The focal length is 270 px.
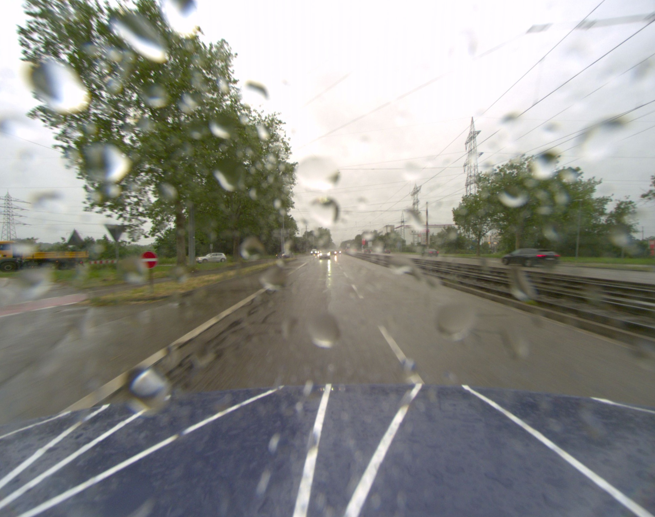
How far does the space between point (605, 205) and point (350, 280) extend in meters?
58.1

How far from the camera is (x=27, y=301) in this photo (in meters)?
10.1

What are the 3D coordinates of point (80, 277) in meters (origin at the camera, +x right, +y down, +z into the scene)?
(-15.43, 1.19, 16.81)

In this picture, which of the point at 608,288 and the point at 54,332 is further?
the point at 608,288

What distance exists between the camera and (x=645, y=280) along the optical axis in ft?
42.5

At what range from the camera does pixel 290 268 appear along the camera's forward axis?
23.5 meters

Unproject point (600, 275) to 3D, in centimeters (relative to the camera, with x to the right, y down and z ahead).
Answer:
(1563, 95, 1521)

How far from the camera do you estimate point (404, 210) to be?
51.0 m

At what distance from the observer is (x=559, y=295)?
28.4 feet

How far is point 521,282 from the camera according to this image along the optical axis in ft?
39.0

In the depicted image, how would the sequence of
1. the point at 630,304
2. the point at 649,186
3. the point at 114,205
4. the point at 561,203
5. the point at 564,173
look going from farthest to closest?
the point at 649,186 > the point at 564,173 > the point at 561,203 > the point at 114,205 > the point at 630,304

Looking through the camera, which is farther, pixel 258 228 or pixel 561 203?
pixel 561 203

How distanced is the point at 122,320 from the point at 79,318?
1.59 meters

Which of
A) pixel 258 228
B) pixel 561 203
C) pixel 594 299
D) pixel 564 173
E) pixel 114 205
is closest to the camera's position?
pixel 594 299

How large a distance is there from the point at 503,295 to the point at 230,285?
11314mm

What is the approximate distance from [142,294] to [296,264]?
63.8 feet

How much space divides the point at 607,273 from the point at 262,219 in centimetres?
2627

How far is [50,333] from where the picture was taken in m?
5.92

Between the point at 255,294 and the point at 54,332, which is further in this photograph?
the point at 255,294

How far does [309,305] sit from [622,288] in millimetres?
11553

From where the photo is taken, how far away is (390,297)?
8.93 meters

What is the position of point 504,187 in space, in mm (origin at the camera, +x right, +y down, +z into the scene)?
(22750, -9142, 33826)

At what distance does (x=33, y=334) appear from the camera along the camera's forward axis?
19.0 feet
